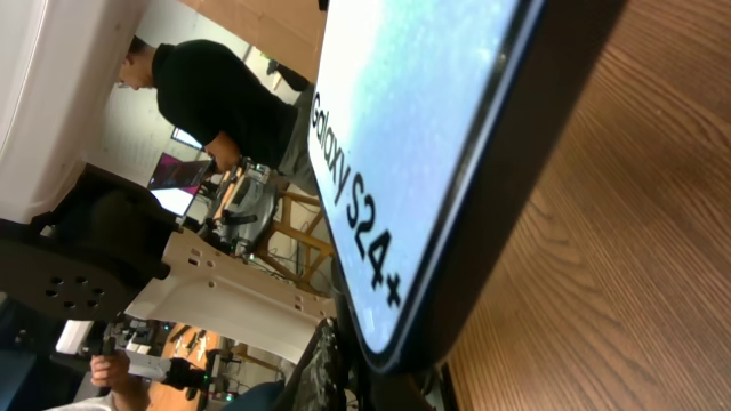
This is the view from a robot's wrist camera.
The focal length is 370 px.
What's the distance from my viewpoint to the point at (299,240), in metres? Number only.
1.97

Quick one: depth of the point at (273,130), in metres? Number only.
1.51

Depth to the point at (575,143), please. [metres] Number only.
0.43

Tell me if the point at (155,131) is farther away than the point at (695,363).
Yes.

I want to know how far the point at (703,85) is from the camera. [metres] Number only.
0.34

Camera-to-point at (187,26) range, in metres? Number only.
3.07

